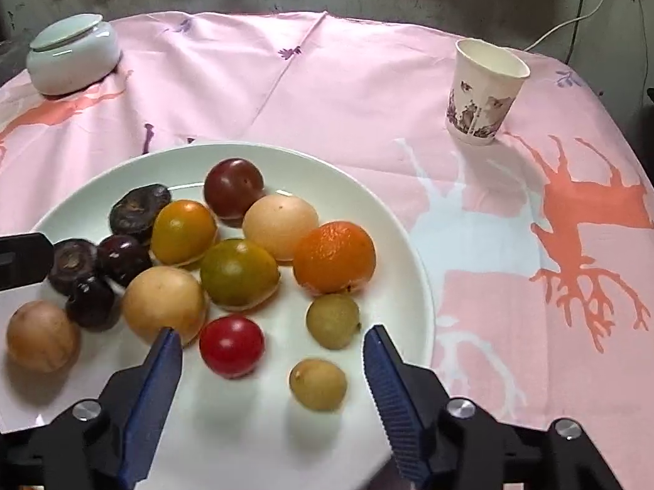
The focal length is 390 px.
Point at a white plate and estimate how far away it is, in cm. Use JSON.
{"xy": [246, 468], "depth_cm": 16.1}
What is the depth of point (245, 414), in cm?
18.0
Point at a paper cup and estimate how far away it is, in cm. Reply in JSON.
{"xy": [490, 74], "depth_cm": 26.0}
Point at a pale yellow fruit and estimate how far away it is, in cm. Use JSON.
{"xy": [277, 221], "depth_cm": 22.5}
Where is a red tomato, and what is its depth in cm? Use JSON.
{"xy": [232, 343], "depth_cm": 17.9}
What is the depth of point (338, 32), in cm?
48.8
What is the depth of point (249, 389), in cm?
18.9
